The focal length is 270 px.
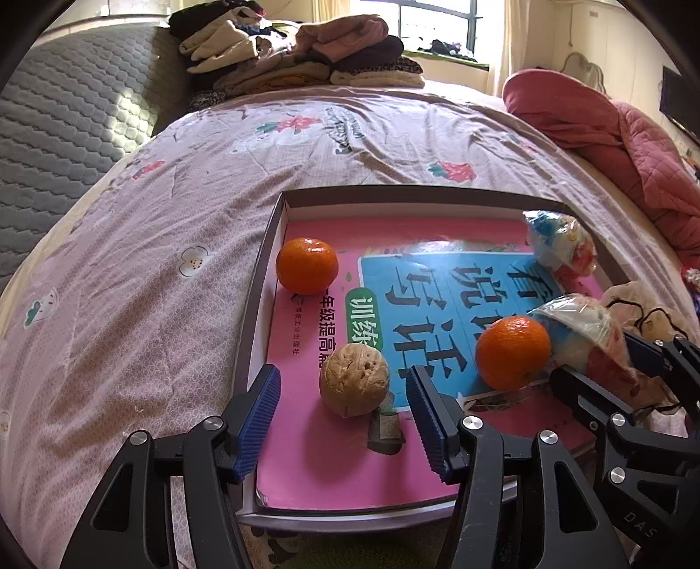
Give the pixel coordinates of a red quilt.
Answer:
(612, 139)

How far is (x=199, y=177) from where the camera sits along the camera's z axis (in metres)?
0.290

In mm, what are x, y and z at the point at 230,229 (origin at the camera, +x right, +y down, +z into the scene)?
(-101, -62, 215)

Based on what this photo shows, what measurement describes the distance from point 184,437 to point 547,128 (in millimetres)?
900

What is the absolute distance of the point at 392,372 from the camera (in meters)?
0.139

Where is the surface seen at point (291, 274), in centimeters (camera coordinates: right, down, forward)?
(-3.2, -1.5, 15.8)

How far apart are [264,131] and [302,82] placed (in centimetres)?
71.2

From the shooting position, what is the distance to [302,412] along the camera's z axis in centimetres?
12.5

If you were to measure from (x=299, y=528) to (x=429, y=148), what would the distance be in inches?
16.69

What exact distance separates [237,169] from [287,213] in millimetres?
147

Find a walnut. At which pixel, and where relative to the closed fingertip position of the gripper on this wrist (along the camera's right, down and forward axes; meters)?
(354, 379), offset (0.004, -0.002, -0.021)

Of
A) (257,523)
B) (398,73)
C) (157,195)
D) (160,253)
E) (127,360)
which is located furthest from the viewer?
(398,73)

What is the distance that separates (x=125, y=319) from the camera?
15.4 centimetres

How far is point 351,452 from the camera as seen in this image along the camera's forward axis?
4.42 inches

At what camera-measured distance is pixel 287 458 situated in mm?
109

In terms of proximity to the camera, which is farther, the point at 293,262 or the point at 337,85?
the point at 337,85

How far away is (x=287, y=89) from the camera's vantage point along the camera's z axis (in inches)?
31.62

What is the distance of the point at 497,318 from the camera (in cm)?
15.7

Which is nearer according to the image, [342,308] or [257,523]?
[257,523]

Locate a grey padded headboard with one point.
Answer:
(65,122)

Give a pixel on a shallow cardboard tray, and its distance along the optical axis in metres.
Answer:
[263, 258], 0.162 metres
